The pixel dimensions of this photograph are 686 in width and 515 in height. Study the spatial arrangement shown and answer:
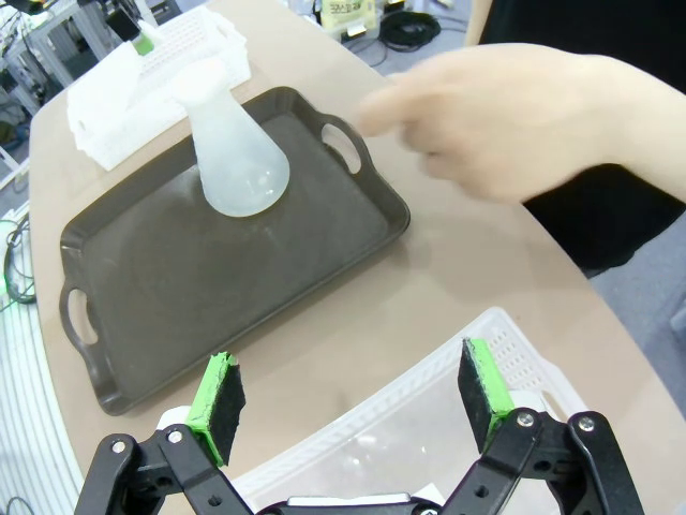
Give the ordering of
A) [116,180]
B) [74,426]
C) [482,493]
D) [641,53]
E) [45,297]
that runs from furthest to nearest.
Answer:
[116,180] → [45,297] → [74,426] → [641,53] → [482,493]

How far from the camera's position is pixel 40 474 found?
18.66 inches

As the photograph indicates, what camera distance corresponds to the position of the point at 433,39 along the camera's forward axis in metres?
1.812

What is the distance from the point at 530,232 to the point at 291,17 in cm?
57.1

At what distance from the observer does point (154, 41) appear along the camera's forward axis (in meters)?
0.438

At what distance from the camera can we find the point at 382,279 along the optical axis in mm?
391

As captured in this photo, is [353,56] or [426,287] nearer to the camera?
[426,287]

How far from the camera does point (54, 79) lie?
6.871 ft

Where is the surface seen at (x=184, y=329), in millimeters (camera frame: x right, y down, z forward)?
(-169, 70, 387)

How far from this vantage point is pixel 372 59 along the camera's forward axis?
1.766 m

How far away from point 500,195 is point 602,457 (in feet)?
0.518

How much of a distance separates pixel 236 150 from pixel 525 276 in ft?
1.044

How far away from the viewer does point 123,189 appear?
0.457 metres

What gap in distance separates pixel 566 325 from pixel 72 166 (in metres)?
0.746

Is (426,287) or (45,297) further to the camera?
(45,297)

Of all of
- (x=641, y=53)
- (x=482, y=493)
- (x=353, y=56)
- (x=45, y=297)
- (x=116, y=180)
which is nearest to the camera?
(x=482, y=493)

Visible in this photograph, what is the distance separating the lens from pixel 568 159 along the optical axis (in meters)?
0.182

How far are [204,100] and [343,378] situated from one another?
0.915 feet

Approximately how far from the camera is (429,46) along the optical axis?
1.782 metres

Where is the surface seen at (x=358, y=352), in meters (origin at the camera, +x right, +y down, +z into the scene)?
(0.014, 0.084, 0.363)

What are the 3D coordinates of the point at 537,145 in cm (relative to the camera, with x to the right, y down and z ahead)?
(10.1, -6.2, 17.9)

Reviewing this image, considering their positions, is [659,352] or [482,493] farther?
[659,352]

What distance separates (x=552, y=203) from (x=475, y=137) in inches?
13.01
